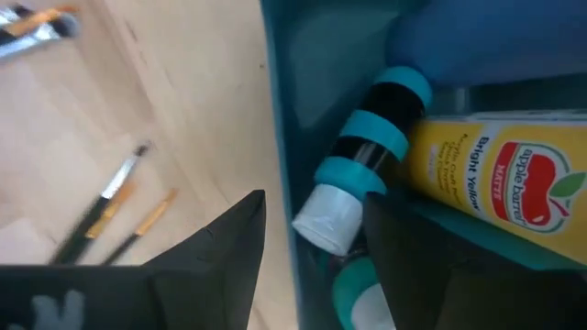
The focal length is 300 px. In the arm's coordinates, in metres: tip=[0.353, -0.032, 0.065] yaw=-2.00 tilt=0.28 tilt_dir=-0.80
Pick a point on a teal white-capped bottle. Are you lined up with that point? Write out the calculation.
Teal white-capped bottle: at (362, 170)
Spot straight below the gripper: (311, 205)
Gap right in the picture: about 0.022 m
Gap up in the picture: about 0.014 m
Picture right, in the arm's axes = (cos(yaw), sin(yaw)) = (cos(-2.00), sin(-2.00)) = (-0.416, -0.909)
Picture up, in the arm's axes = (-sin(yaw), cos(yaw)) = (0.909, -0.416)
Move = gap right * picture right + gap up * picture up = 0.022 * (-0.416, -0.909) + 0.014 * (0.909, -0.416) = (0.004, -0.026) m
Target = tip + move = (0.353, -0.032) + (0.004, -0.026) = (0.357, -0.058) m
Length of the move = sqrt(0.004^2 + (-0.026)^2) = 0.026 m
Lined up (within 0.02 m)? 0.026 >= 0.02, so no
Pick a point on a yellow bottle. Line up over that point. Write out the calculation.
Yellow bottle: at (500, 179)
Spot straight below the gripper: (311, 205)
Gap right in the picture: about 0.058 m
Gap up in the picture: about 0.015 m
Picture right, in the arm's axes = (cos(yaw), sin(yaw)) = (cos(-2.00), sin(-2.00)) = (-0.416, -0.909)
Picture up, in the arm's axes = (-sin(yaw), cos(yaw)) = (0.909, -0.416)
Move = gap right * picture right + gap up * picture up = 0.058 * (-0.416, -0.909) + 0.015 * (0.909, -0.416) = (-0.010, -0.059) m
Target = tip + move = (0.353, -0.032) + (-0.010, -0.059) = (0.343, -0.091) m
Length of the move = sqrt((-0.010)^2 + (-0.059)^2) = 0.060 m
Already lined up (within 0.02 m)? 0.060 >= 0.02, so no
